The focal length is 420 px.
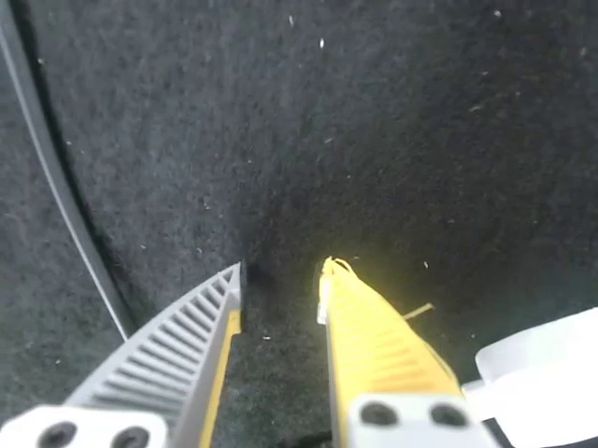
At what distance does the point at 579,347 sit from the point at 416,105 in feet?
0.272

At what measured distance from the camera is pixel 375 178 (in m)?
0.118

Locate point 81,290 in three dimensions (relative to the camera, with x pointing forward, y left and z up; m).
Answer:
(0.123, 0.060, -0.021)

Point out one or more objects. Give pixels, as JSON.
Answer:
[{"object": "cable", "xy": [56, 187]}]

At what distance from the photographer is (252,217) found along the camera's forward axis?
0.392 feet

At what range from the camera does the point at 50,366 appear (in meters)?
0.130

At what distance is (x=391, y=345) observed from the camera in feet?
0.299

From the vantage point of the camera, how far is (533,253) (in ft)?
0.413

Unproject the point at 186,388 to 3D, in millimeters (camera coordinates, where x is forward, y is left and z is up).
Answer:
(81, 19, -33)

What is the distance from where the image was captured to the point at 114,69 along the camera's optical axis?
107 mm

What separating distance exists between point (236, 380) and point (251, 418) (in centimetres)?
1.5

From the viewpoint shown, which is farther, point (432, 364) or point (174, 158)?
point (174, 158)

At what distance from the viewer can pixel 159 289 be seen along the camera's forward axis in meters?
0.124

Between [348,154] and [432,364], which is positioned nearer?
[432,364]

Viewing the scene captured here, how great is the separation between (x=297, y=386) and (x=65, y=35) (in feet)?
0.387

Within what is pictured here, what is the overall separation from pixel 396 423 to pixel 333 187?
0.063m

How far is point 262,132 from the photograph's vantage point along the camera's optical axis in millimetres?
113

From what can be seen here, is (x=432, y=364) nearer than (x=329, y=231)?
Yes
